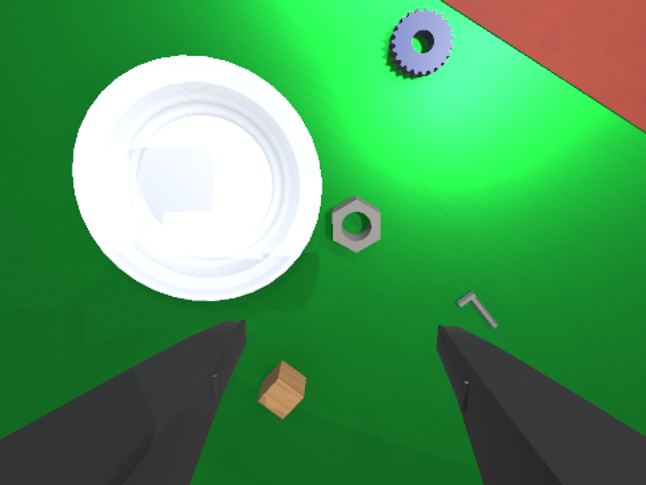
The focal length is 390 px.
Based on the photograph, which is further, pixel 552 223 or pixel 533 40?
pixel 533 40

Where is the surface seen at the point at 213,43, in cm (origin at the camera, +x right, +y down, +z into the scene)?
(-7.1, -13.1, 24.7)

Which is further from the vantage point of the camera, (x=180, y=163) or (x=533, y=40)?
(x=533, y=40)

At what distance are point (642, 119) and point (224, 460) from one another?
104.6 cm

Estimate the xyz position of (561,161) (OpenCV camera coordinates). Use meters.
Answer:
(0.167, -0.057, 0.260)

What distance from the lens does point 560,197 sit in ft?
0.88

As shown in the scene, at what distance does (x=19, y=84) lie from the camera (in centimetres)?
26.0

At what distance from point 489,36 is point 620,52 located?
82.0cm

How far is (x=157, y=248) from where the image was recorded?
0.28 m

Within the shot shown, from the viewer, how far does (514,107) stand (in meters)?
0.25

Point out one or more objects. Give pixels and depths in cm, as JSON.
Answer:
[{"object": "nut", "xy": [360, 237], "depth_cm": 27.0}, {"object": "gear", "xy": [433, 37], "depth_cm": 22.6}, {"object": "hex key", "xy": [478, 307], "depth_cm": 28.9}, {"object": "block", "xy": [283, 389], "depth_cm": 29.2}, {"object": "plate", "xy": [196, 177], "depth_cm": 26.9}]

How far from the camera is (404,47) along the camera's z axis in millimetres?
228

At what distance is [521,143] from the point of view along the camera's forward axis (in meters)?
0.26

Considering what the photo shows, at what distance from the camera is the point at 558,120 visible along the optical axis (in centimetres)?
25.2

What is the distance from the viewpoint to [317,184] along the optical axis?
251mm

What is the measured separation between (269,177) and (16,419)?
0.935ft

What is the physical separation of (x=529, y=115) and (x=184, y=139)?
0.771 feet
